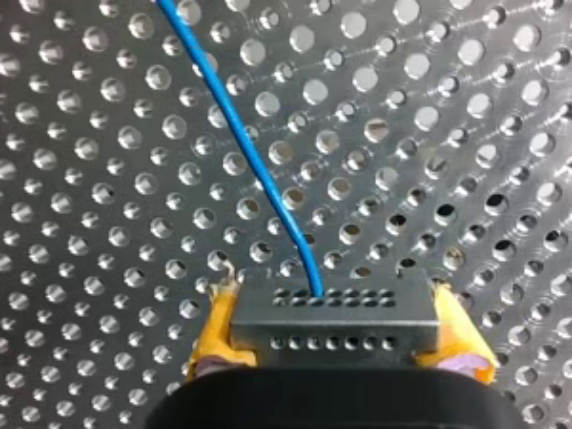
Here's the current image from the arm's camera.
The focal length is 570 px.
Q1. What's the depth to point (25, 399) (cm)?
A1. Approximately 29.5 centimeters.

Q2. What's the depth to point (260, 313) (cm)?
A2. Approximately 11.4 centimeters.

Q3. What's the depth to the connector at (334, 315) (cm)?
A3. Approximately 11.2 centimeters.

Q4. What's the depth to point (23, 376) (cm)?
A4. Approximately 29.1 centimeters.

